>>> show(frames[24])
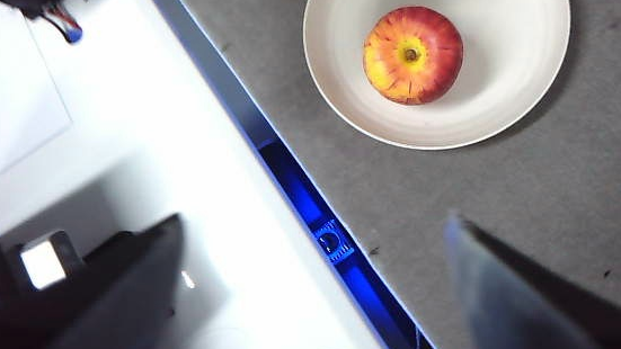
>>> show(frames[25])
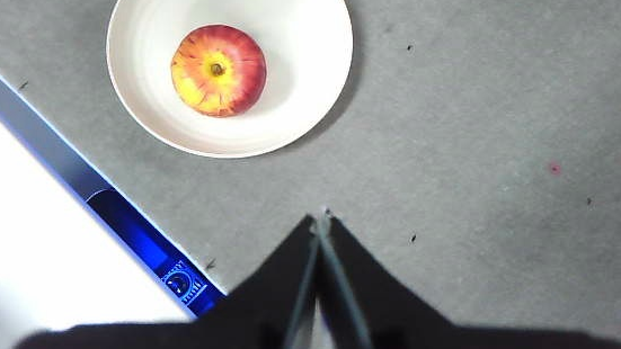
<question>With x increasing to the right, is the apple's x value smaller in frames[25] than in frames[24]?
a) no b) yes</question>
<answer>b</answer>
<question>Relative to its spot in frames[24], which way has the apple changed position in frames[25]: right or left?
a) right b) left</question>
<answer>b</answer>
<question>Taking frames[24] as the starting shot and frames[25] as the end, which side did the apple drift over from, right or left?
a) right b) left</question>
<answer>a</answer>
